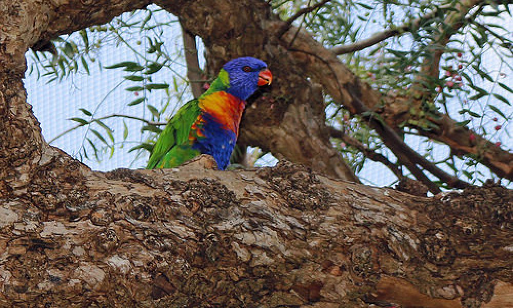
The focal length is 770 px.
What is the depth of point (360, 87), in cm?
99.0
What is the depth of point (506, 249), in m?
0.64
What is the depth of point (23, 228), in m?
0.57
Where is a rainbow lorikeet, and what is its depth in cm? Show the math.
Pixel: (211, 117)
Endpoints: (156, 168), (263, 62)
Span in pixels = √((263 − 156)² + (168 − 62)²) = 151 px
Actual span ≈ 18.5 cm
Distance = focal length × actual span ÷ span in pixels = 770 × 18.5 ÷ 151 = 94.3 cm
